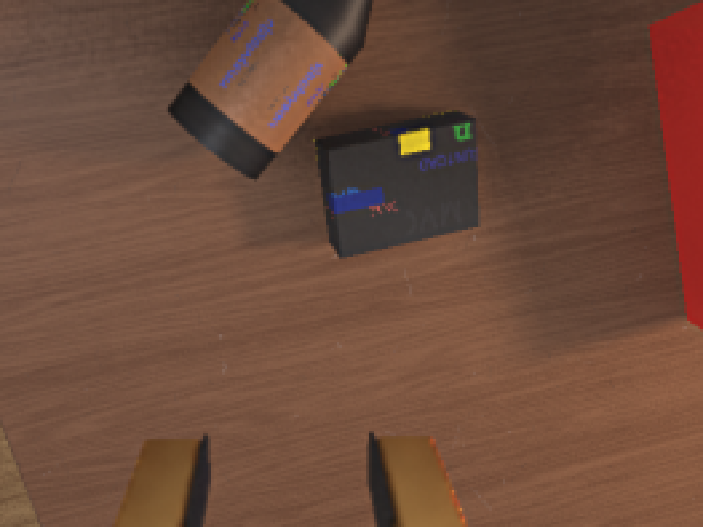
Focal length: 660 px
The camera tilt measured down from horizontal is 61°.
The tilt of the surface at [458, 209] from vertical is 90°.
